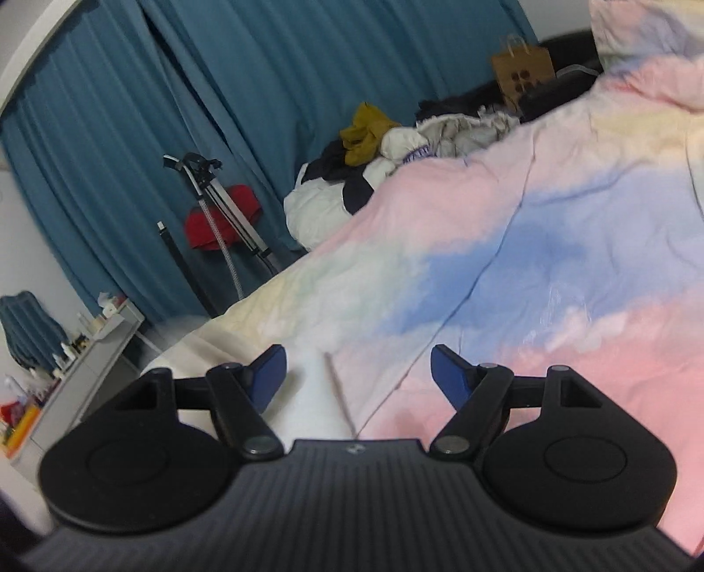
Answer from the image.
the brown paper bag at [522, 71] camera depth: 116.9 centimeters
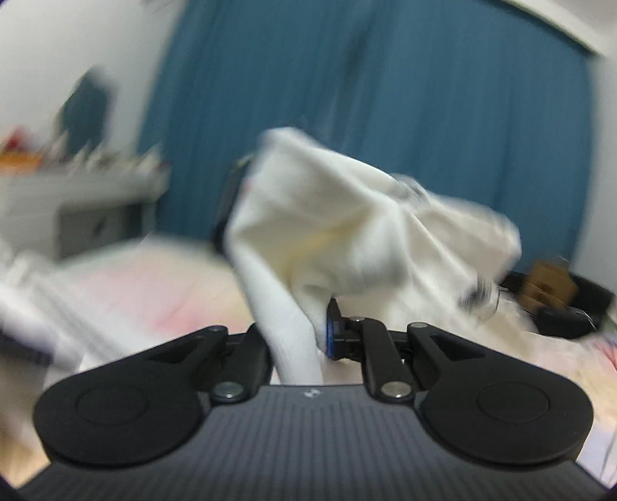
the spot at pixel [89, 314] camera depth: 32.8 centimeters
